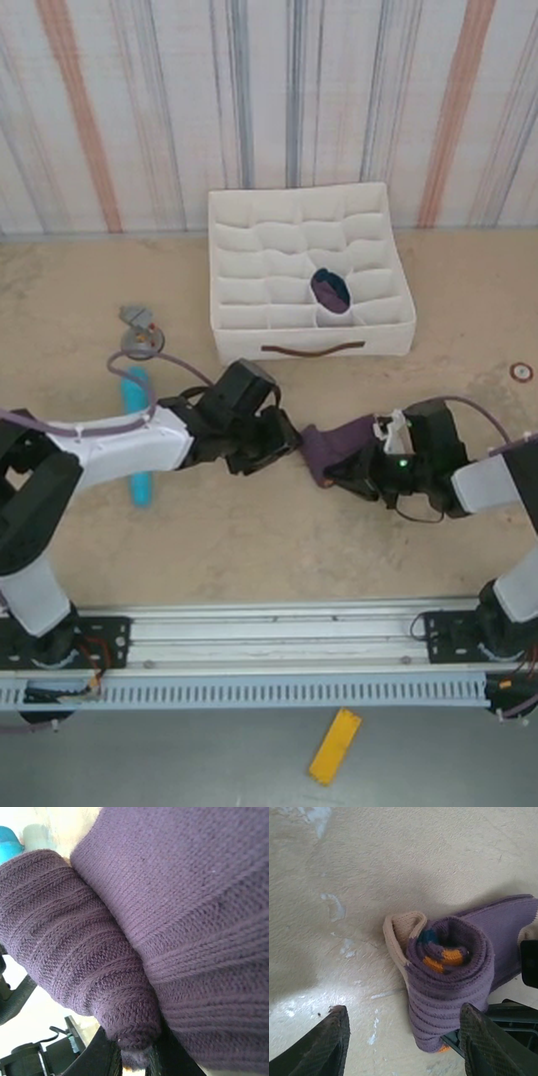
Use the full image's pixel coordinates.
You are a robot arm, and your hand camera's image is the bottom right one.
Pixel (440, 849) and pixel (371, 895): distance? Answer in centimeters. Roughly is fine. 6 centimeters or so.
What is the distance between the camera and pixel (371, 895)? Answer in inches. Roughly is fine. The camera is 5 inches from pixel (371, 895).
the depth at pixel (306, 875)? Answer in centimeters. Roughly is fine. 9 centimeters from the camera.
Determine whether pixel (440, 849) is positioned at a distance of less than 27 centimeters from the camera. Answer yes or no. yes
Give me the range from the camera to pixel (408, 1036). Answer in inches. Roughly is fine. It's 6 inches away.
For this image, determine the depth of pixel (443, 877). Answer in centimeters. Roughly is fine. About 14 centimeters from the camera.
